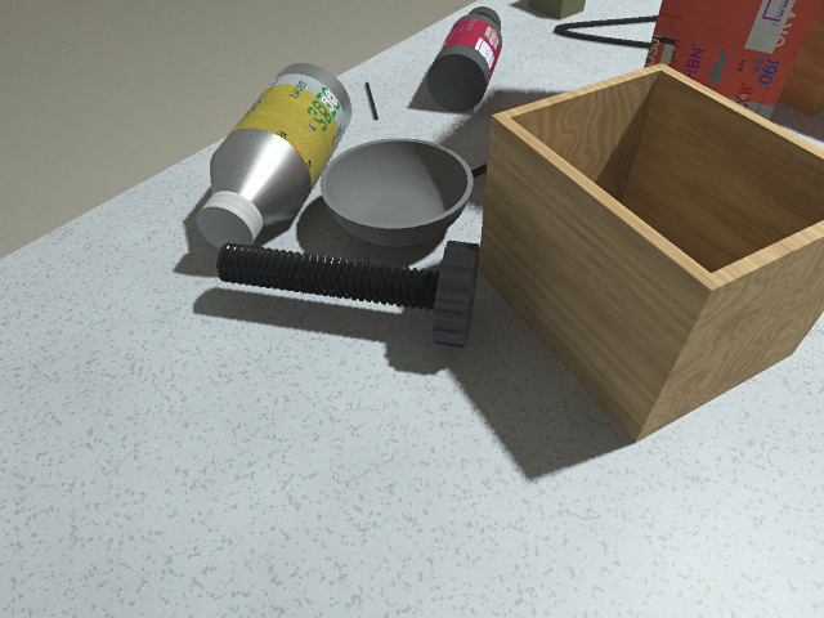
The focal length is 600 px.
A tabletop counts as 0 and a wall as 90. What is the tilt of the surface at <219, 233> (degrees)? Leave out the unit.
90
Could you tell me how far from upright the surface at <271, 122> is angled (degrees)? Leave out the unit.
79
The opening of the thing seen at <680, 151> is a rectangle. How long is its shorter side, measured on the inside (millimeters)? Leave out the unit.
85
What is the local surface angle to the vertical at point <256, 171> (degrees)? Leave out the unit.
51
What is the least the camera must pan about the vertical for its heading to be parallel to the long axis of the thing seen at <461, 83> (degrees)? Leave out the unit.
16
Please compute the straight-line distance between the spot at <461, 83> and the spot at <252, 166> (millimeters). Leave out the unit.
180
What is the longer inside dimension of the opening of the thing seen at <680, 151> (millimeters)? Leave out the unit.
109
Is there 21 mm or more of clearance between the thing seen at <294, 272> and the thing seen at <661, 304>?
no
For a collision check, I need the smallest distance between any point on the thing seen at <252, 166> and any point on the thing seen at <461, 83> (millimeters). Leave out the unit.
69
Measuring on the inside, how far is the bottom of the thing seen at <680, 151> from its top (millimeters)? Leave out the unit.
85
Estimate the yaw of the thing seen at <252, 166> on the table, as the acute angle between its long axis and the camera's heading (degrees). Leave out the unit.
14
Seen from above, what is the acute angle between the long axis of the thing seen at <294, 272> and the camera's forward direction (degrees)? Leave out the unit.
77
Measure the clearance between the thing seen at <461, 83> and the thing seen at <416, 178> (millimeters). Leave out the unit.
89
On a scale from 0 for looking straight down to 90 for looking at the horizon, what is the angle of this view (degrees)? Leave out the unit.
43
